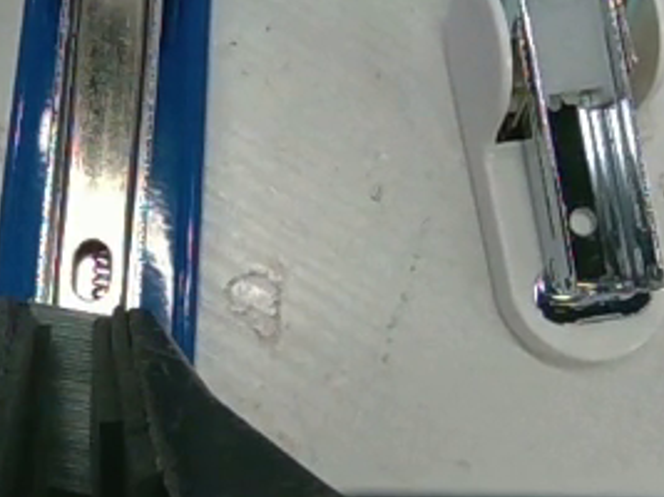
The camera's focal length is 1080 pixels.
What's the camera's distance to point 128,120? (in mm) 163mm
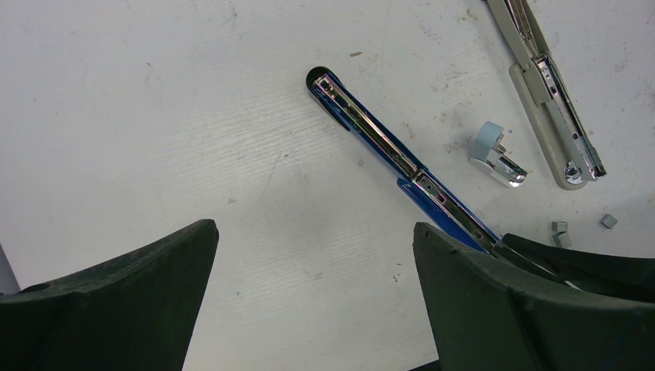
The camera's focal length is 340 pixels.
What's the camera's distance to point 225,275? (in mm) 349mm
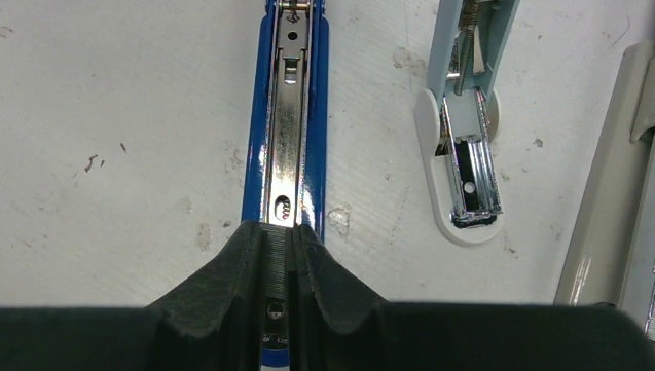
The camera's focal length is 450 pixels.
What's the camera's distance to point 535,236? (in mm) 200mm
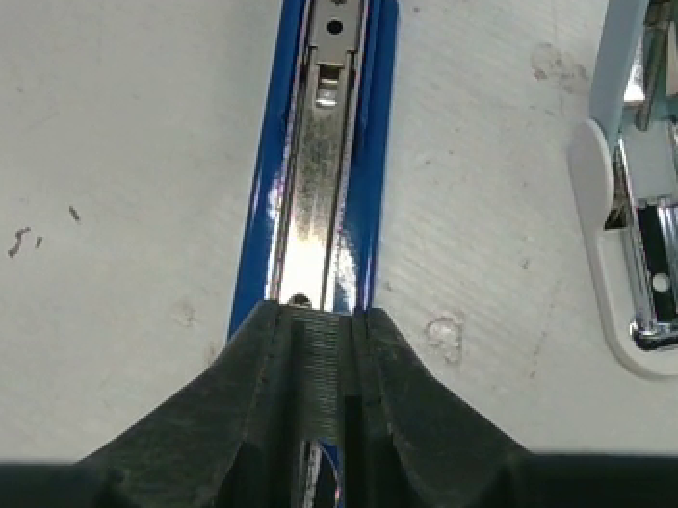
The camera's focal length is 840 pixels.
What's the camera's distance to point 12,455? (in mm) 212mm
